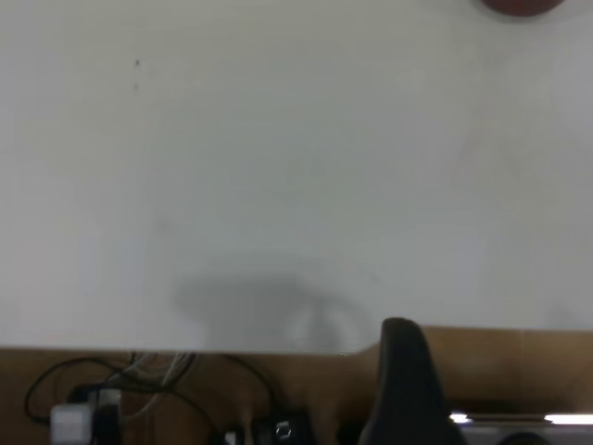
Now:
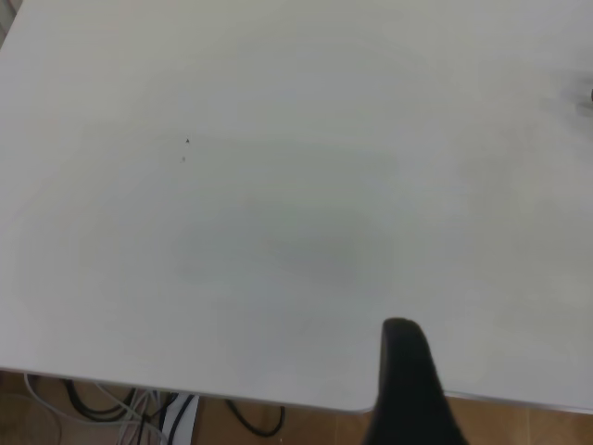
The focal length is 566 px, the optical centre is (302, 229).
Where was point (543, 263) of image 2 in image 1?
[542, 179]
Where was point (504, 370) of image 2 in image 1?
[496, 298]
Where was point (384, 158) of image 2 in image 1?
[366, 67]
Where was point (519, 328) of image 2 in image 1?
[513, 253]
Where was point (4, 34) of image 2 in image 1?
out of view
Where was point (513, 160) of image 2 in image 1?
[514, 55]
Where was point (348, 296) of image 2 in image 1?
[335, 236]
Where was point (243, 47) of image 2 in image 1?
out of view
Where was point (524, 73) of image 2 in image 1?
out of view
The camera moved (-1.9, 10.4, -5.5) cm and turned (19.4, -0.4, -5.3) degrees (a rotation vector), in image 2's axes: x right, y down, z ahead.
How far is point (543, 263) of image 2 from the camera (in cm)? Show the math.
Same point in image 1: (542, 179)
Lens distortion: small
Without the rotation = (542, 179) rotated by (-19.4, 0.4, 5.3) degrees = (550, 398)
Disparity in y = 398 - 263 = 135 px
Pixels from centre = 398 - 229 = 169 px
Depth = (focal length × move down - pixels from centre × move ahead) / disparity = (566 × 10.4 - 169 × (-5.5)) / 135 = (5886.4 - (-929.5)) / 135 = 6815.9 / 135 = 50.5 cm
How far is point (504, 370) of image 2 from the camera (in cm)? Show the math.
Same point in image 1: (496, 298)
Lens distortion: small
Without the rotation = (496, 298) rotated by (-19.4, 0.4, 5.3) degrees = (505, 531)
Disparity in y = 531 - 370 = 161 px
Pixels from centre = 531 - 229 = 302 px
Depth = (focal length × move down - pixels from centre × move ahead) / disparity = (566 × 10.4 - 302 × (-5.5)) / 161 = (5886.4 - (-1661)) / 161 = 7547.4 / 161 = 46.9 cm
